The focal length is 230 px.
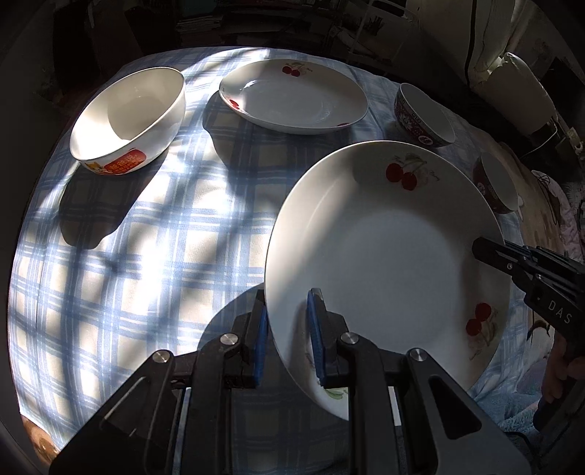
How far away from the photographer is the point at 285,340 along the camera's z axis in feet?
0.33

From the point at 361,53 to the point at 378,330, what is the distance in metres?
0.93

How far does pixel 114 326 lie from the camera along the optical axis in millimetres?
142

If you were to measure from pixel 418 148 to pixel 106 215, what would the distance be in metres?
0.28

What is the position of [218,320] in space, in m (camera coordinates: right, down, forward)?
(-0.057, 0.066, 0.167)

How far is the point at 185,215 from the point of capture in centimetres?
18.7

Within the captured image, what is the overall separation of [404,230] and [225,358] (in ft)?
0.47

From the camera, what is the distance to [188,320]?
0.16 m

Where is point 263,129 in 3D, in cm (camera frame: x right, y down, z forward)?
(-2.9, -12.1, 23.2)

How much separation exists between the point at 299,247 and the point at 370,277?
54mm

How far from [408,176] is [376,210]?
38 mm

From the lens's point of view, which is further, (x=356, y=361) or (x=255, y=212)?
(x=255, y=212)

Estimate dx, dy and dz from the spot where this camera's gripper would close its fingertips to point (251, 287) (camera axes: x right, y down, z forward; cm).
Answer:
(-3.1, 0.5, 4.8)

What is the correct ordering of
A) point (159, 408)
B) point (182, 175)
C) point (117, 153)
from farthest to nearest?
point (182, 175)
point (117, 153)
point (159, 408)

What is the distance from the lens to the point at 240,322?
9.2 centimetres

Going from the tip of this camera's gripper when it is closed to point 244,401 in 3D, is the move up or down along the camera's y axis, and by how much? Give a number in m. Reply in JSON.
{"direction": "down", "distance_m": 0.097}

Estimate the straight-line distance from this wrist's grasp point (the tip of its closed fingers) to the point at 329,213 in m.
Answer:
0.06

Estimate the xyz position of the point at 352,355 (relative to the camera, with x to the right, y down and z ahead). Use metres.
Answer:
(0.022, 0.041, 0.069)

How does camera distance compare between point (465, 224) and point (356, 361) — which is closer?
point (356, 361)

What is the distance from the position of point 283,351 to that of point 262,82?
0.33m

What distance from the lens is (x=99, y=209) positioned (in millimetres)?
172

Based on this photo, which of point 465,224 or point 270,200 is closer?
point 465,224

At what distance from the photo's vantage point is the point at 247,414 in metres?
0.14

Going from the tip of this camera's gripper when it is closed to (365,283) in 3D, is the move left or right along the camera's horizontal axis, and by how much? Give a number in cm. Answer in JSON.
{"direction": "right", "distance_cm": 4.9}

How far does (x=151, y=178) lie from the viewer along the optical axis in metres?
0.19

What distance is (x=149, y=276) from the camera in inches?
6.46

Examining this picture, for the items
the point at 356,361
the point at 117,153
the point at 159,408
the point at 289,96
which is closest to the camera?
the point at 159,408
